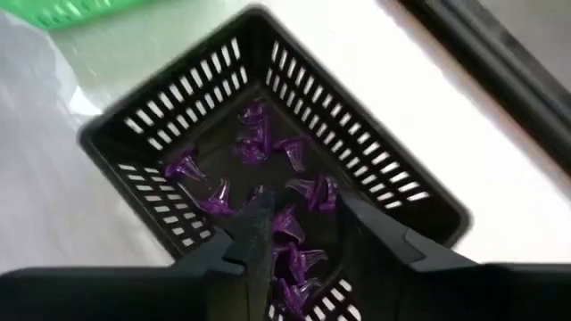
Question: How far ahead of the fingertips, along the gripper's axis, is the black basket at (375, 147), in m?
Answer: 0.048 m from the fingertips.

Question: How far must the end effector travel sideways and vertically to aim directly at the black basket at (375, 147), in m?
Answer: The offset is 0.037 m right and 0.007 m up.

